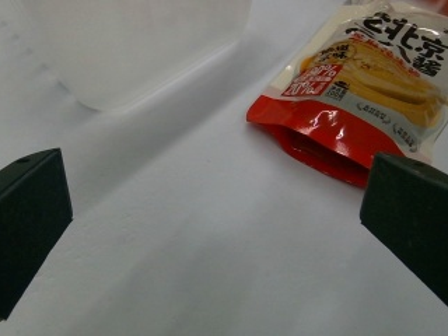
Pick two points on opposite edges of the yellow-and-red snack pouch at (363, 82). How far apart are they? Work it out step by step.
Actual span ≈ 9.4 cm
Edge pixels: (301, 49), (444, 126)
Span in the image = √((444 − 301)² + (126 − 49)²) = 162 px
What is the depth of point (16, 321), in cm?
12.6
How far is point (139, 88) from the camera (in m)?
0.182
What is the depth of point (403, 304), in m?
0.122
